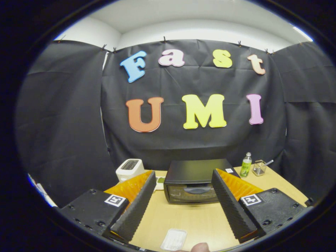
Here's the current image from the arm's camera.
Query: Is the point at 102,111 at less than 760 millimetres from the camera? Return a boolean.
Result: False
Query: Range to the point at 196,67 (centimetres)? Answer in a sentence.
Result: The point at 196,67 lies at roughly 85.5 centimetres from the camera.
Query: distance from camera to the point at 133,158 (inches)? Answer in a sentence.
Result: In camera coordinates, the point at 133,158 has a depth of 38.4 inches.
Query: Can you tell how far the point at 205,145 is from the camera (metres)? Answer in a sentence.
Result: The point at 205,145 appears at a camera distance of 0.869 metres.
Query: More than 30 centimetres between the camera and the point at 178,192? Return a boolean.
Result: True
